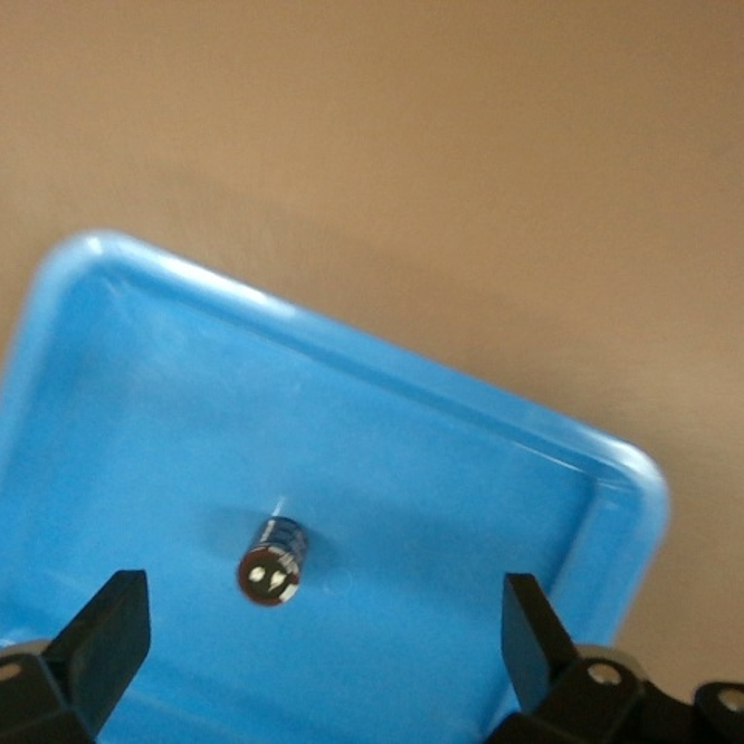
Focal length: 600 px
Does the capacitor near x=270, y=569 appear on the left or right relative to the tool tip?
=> left
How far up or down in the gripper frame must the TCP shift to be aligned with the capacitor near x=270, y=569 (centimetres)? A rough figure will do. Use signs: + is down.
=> 4
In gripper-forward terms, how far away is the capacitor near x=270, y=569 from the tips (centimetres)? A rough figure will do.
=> 11
